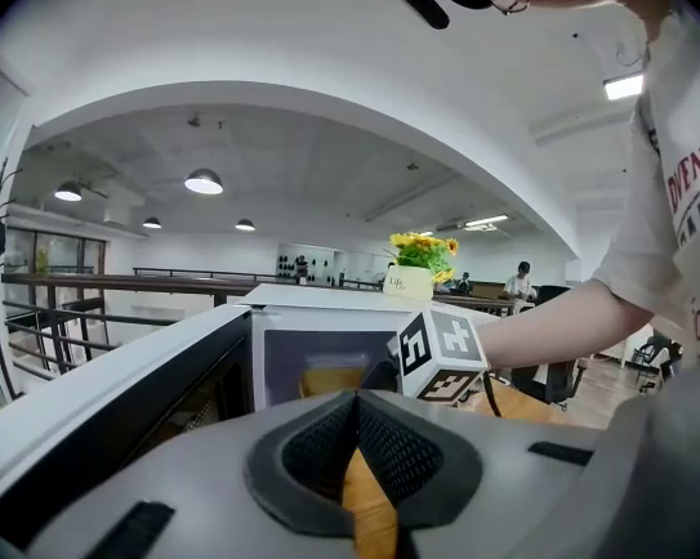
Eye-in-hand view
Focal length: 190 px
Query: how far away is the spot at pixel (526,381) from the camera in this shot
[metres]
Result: 0.984
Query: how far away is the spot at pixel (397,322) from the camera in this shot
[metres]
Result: 0.265
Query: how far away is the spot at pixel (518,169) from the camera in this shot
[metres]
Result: 1.653
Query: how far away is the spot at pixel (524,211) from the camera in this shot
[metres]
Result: 1.877
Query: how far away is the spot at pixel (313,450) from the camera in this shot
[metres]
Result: 0.064
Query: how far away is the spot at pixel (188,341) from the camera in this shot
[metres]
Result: 0.087
